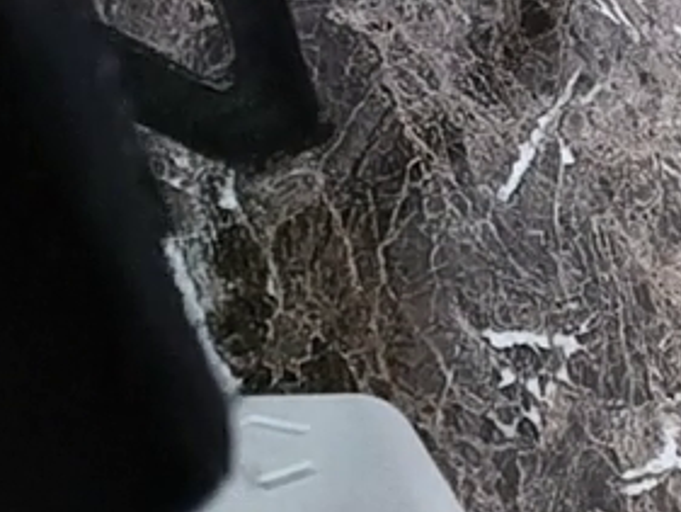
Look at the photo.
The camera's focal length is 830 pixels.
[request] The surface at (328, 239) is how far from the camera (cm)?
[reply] Roughly 27.1 cm.
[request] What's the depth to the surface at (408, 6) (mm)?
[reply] Roughly 326 mm.
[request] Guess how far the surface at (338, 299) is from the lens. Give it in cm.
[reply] Roughly 26.3 cm.
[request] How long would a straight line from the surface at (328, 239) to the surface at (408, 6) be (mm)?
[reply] Roughly 114 mm.
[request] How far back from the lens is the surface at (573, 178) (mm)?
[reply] Roughly 319 mm.
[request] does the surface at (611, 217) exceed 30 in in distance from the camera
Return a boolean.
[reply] False
